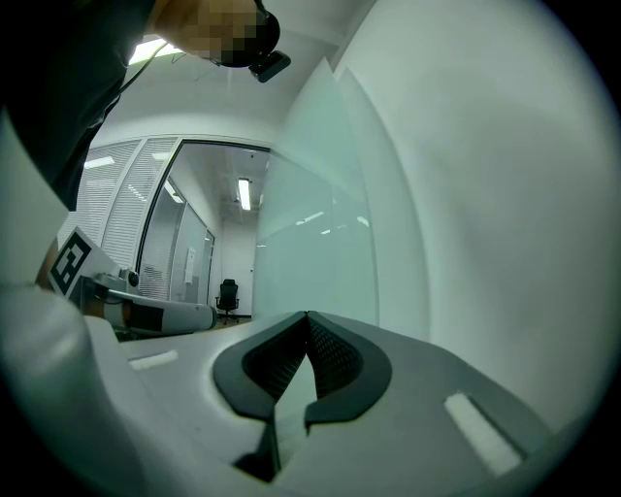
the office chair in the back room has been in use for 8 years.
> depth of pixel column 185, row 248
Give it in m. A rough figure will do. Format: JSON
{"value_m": 1.9}
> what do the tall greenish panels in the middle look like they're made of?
they look like they're made of glass.
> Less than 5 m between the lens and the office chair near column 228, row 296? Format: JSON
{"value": true}
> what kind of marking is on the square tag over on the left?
a black and white blocky pattern
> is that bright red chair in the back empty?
it's empty, but the chair is black
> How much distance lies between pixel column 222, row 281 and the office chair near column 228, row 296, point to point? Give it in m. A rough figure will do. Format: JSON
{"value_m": 0.5}
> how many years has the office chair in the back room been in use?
it has been in use for 8 years.
